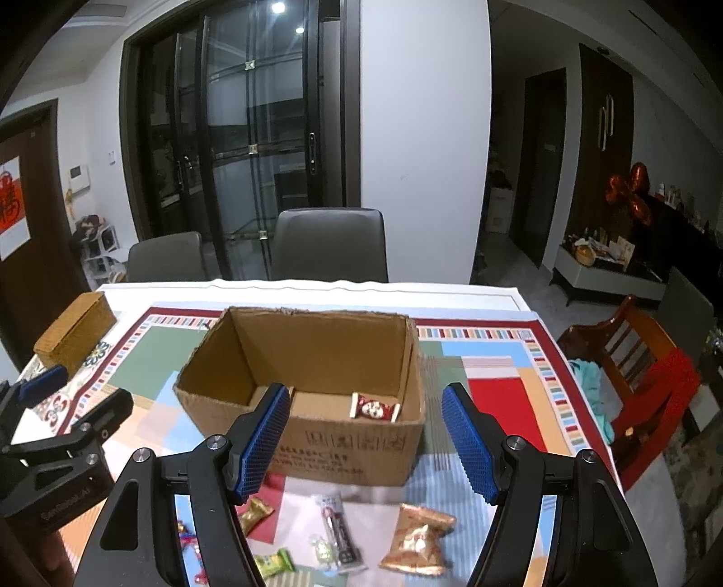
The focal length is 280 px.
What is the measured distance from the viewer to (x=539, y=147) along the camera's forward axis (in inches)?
86.41

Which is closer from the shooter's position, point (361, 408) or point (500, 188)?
point (361, 408)

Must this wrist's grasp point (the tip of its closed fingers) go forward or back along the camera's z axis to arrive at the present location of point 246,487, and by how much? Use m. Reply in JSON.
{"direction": "back", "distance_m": 0.068}

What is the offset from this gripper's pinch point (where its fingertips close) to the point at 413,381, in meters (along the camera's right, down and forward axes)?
(0.045, 0.032, 0.136)

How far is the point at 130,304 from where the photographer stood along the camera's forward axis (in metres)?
0.614

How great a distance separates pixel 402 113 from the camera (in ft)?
3.253

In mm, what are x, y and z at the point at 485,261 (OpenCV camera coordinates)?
(1106, -464, 2389)

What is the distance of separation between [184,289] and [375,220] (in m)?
0.617

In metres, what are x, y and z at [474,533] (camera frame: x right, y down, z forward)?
(0.122, 0.251, 0.222)

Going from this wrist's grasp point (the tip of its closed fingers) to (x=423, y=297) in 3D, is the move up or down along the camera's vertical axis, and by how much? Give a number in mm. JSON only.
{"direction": "up", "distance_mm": 67}

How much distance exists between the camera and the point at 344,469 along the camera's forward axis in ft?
0.822

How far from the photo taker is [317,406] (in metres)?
0.375

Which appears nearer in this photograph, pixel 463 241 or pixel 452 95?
pixel 452 95

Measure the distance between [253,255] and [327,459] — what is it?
1601mm

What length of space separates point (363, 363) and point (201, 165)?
1576mm

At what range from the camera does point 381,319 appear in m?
0.319

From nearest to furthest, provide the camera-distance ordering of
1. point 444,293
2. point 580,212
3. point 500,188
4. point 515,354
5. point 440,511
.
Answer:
point 440,511 → point 515,354 → point 444,293 → point 580,212 → point 500,188

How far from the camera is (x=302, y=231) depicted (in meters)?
0.883

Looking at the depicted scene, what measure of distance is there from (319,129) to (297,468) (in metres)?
1.374

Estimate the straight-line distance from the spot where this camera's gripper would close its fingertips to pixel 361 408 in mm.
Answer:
242

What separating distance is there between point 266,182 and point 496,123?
315.0cm

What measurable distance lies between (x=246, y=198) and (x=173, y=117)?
0.804 metres

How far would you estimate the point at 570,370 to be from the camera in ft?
1.355

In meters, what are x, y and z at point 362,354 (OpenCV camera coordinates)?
(-0.004, 0.054, 0.349)

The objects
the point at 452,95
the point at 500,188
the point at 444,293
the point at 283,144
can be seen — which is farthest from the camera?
the point at 500,188

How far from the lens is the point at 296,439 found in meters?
0.220

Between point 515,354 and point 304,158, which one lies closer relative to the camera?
point 515,354
